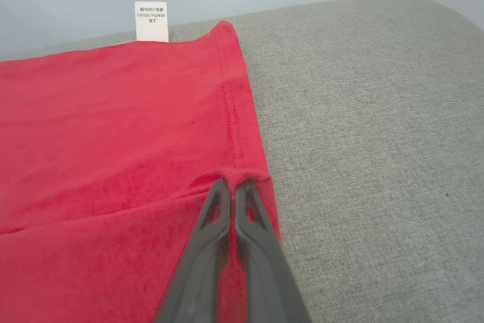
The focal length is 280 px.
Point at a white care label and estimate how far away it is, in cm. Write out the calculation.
Location: (152, 15)
Opposite edges: (151, 2), (151, 41)
Size in the image = 41 − 2 = 39 px
Physical size ≈ 2.9 cm
Distance = focal length × physical size / size in the image = 280 × 2.9 / 39 = 20.8 cm
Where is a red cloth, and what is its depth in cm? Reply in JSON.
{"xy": [101, 132], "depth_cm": 17.2}
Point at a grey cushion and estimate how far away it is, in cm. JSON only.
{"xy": [440, 161], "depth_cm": 15.6}
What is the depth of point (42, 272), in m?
0.121
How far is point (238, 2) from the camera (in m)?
0.392
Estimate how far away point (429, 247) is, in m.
0.128
